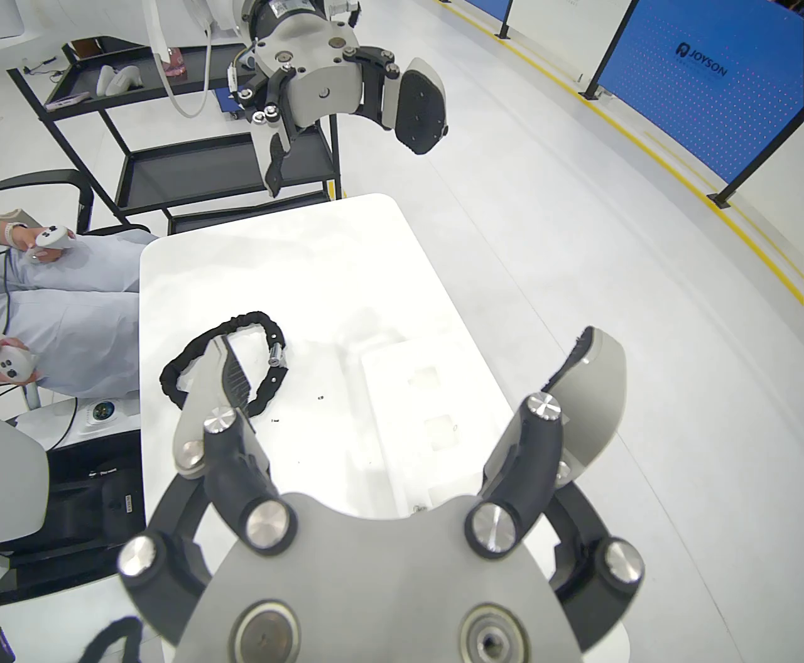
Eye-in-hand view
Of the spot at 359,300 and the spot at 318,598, the spot at 359,300 is lower.
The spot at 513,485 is 456mm above the table.
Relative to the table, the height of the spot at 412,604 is 465mm.
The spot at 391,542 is 460mm above the table.
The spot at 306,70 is 432mm above the table.
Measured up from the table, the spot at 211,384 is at 431mm.
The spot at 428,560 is 462mm above the table.
